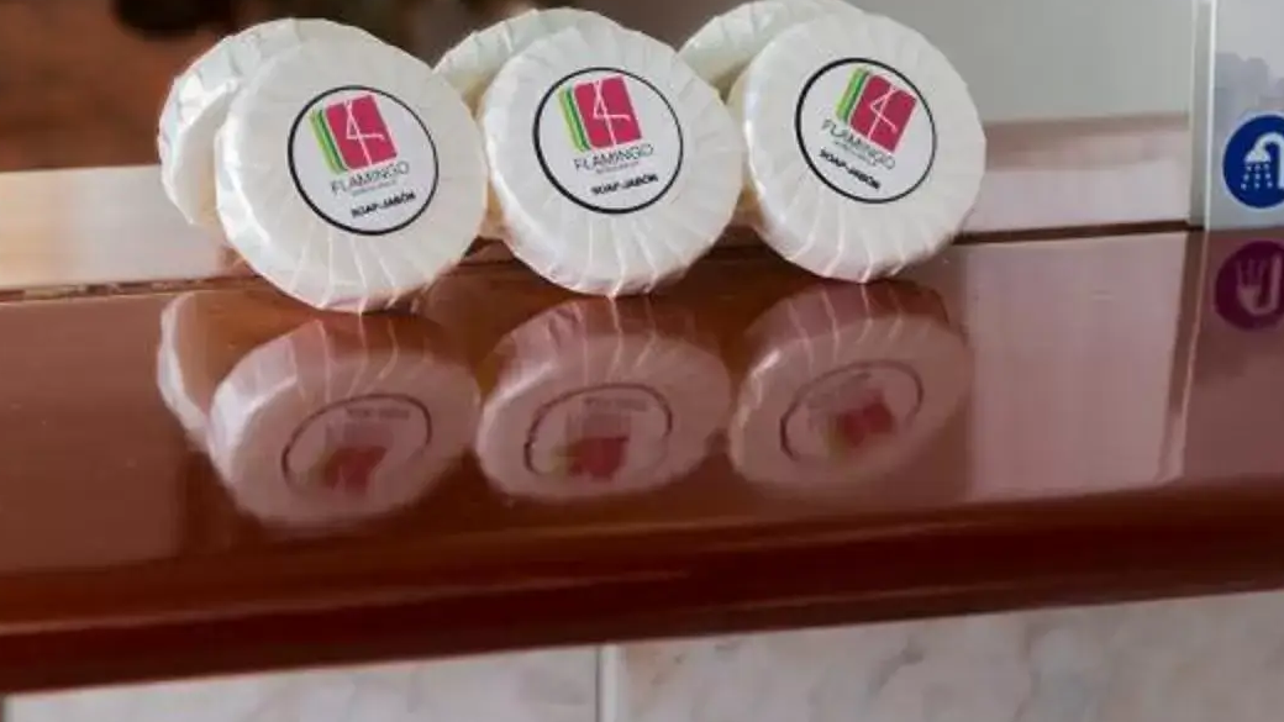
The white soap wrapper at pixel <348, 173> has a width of 0.044 meters.
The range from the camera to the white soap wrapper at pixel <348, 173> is 0.957 meters.
